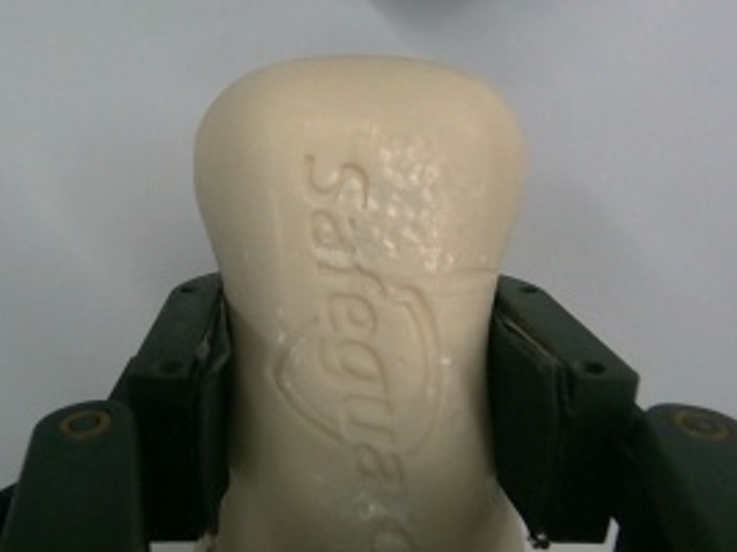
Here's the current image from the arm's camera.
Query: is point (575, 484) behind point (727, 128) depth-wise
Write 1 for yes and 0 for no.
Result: 0
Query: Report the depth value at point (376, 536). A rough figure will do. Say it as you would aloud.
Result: seventy millimetres
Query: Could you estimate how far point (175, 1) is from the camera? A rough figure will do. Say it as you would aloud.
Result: one hundred ninety-two millimetres
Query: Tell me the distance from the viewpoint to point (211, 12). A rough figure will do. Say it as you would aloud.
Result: one hundred ninety-three millimetres
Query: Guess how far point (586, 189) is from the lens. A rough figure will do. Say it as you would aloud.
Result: two hundred one millimetres
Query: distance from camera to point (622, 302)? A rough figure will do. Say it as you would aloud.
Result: one hundred ninety-six millimetres
